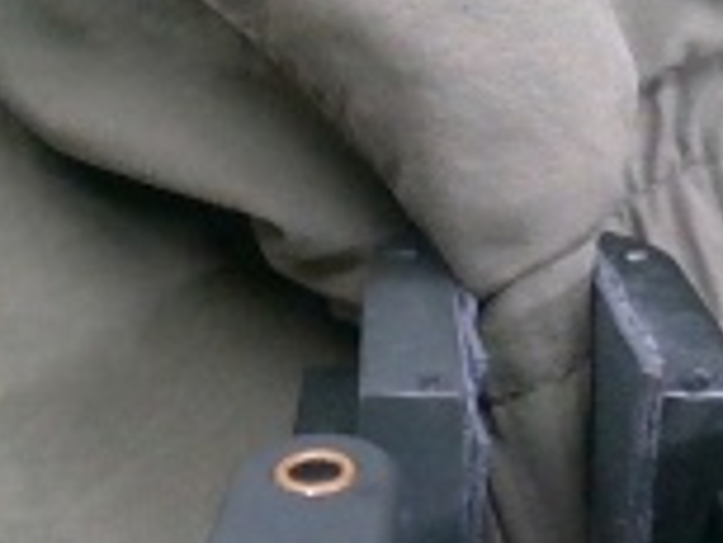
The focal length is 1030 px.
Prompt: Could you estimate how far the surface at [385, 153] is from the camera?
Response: 9.7 cm.

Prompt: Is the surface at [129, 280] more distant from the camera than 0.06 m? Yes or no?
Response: Yes.

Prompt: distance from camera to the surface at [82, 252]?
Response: 12.3 cm.

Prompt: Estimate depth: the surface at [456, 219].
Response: 9.7 cm.

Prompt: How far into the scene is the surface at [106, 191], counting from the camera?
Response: 12.2 cm.

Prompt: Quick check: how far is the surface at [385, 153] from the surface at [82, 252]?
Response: 4.4 cm.

